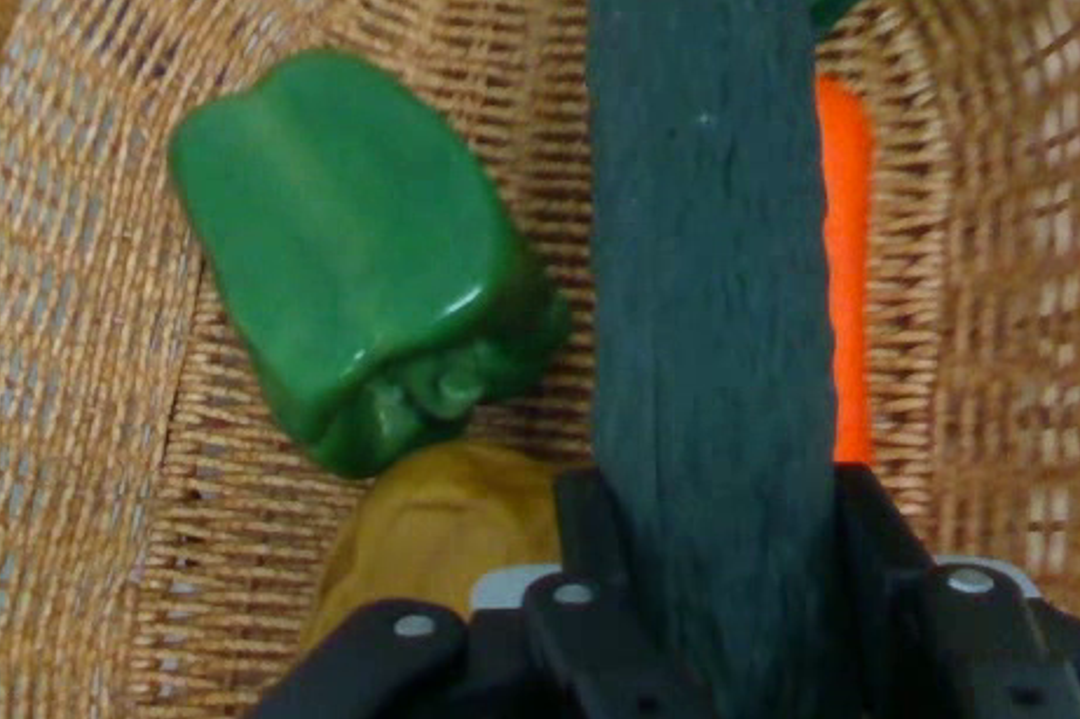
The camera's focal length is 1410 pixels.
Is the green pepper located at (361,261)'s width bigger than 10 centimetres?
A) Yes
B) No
B
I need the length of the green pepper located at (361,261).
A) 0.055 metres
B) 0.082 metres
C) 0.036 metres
B
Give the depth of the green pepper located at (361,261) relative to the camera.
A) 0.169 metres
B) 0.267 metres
B
